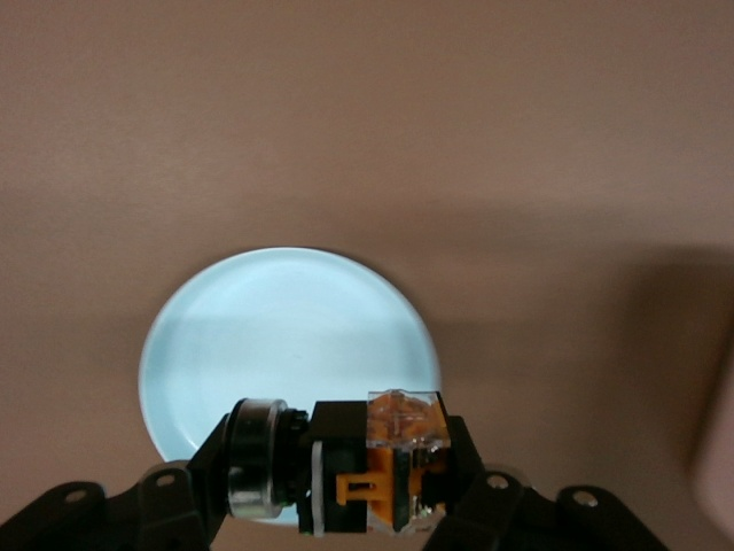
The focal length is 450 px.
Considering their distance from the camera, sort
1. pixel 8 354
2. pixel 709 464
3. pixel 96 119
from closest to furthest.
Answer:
1. pixel 96 119
2. pixel 8 354
3. pixel 709 464

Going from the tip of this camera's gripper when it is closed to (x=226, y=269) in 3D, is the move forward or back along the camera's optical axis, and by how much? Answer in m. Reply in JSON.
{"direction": "forward", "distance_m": 0.107}

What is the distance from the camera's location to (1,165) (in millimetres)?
266

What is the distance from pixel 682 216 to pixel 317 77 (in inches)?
10.12

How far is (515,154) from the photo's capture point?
0.928 ft

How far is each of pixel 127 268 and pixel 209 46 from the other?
14.5cm

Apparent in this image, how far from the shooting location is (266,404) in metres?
0.14

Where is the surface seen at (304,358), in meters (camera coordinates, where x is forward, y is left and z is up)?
(0.292, 0.043, -0.051)

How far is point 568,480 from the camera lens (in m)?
0.33

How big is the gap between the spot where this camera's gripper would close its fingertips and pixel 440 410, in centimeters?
4.1

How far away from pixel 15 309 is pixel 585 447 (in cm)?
40.0

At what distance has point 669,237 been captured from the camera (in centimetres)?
29.9

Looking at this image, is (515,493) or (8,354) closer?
(515,493)

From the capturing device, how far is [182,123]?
10.54 inches

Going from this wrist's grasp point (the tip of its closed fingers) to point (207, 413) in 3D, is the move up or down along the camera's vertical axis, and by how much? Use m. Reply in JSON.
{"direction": "down", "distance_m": 0.026}

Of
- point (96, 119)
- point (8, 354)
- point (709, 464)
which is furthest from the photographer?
point (709, 464)

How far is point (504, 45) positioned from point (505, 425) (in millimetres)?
252

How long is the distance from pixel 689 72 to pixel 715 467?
0.873 ft

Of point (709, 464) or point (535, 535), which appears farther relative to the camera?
point (709, 464)

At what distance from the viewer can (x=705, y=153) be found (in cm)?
29.0

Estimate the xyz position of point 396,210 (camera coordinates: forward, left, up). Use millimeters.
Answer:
(285, -16, 45)

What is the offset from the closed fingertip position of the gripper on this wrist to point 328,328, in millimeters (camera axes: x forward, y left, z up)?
(125, 17, 31)

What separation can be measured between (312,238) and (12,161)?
7.30 inches

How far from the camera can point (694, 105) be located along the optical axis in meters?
0.28

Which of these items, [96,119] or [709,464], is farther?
[709,464]

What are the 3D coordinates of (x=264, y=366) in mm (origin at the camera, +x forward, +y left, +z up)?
(291, 70, -57)

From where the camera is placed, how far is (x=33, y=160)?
0.27 meters
